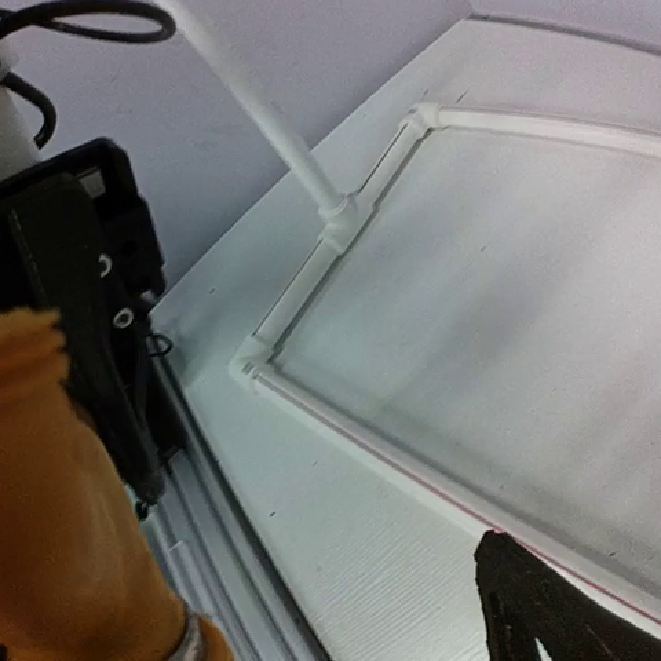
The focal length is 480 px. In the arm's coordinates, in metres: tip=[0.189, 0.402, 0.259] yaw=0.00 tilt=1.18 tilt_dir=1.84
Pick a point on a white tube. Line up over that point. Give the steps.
White tube: at (289, 145)
Going straight down, the gripper lands at: (496, 596)
Offset right in the picture ≈ -0.067 m
Offset up in the picture ≈ 0.374 m
Picture right, in the arm's axes = (cos(yaw), sin(yaw)) = (cos(0.00), sin(0.00)) = (1.000, 0.000)
Picture up, in the arm's axes = (-sin(yaw), cos(yaw)) = (0.000, 1.000)
Move = offset right × picture right + offset up × picture up = -0.067 × (1.000, 0.000) + 0.374 × (0.000, 1.000) = (-0.067, 0.374) m
Goal = tip + move = (0.189, 0.402) + (-0.067, 0.374) = (0.122, 0.776) m
Distance to move = √((-0.067)² + 0.374²) = 0.380 m
Lined up already (within 0.02 m)? 0.380 ≥ 0.02, so no
